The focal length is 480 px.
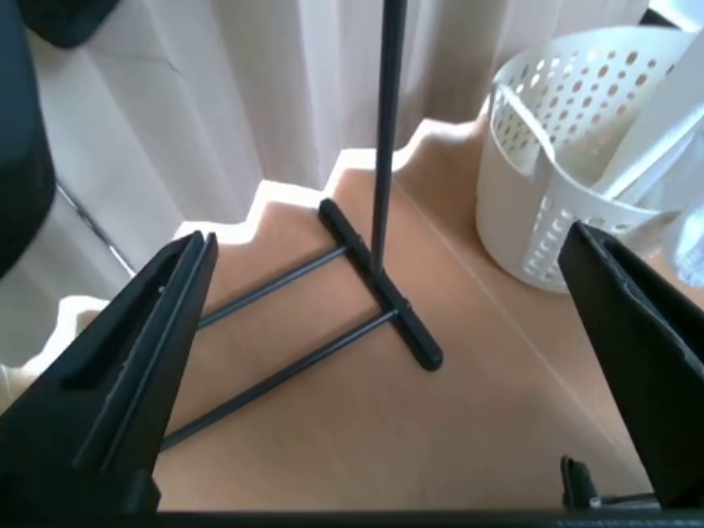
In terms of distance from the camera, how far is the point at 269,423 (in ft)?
2.671

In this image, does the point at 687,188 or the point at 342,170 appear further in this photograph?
the point at 342,170

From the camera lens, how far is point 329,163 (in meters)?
1.004

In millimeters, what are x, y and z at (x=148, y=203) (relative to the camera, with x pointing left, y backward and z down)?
(354, -833, -106)

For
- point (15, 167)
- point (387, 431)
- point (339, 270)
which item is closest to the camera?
point (15, 167)

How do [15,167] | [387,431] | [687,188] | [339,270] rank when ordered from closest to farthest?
[15,167]
[687,188]
[387,431]
[339,270]

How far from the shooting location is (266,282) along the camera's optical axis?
0.947 m

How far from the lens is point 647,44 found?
2.695 ft

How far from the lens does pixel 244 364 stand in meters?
0.863

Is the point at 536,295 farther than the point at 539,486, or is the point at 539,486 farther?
the point at 536,295

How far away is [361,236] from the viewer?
0.962m

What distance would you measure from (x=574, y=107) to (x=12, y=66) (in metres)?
0.930

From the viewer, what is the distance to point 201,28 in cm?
65.5

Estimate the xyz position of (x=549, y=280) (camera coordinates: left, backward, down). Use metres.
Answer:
(-0.353, -0.867, 0.030)

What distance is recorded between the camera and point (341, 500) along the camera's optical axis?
75.2 cm

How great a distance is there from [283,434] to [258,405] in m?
0.067

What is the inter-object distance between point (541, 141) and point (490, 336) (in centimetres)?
40.3

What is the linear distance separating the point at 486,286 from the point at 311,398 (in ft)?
1.287

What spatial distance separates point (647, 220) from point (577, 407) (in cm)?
35.3

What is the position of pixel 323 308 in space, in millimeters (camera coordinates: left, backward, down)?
(56, -916, 85)

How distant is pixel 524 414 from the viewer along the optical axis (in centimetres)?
81.2

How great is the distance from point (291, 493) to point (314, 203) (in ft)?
1.861
